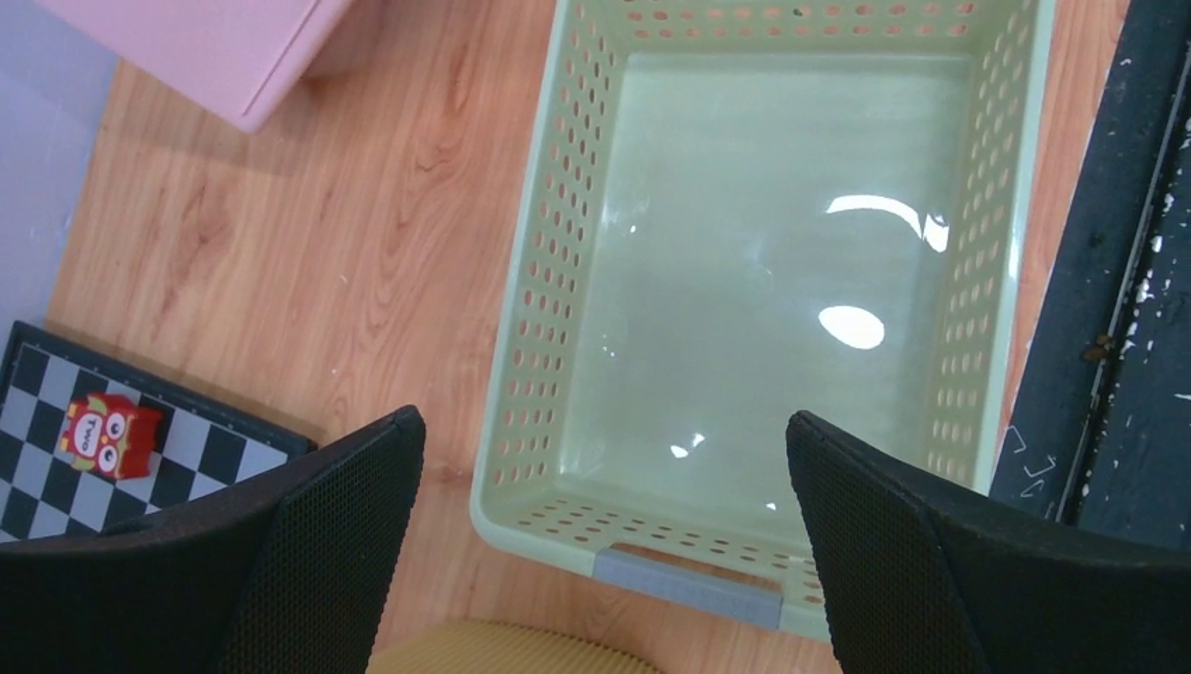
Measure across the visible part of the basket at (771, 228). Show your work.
True size ≈ 20.8 cm
Edges: (512, 261), (1008, 329)
Apparent size = sqrt((1008 - 512)^2 + (329 - 261)^2) = 501 px
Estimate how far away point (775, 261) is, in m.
0.332
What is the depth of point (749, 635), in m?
0.319
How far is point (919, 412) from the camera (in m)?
0.305
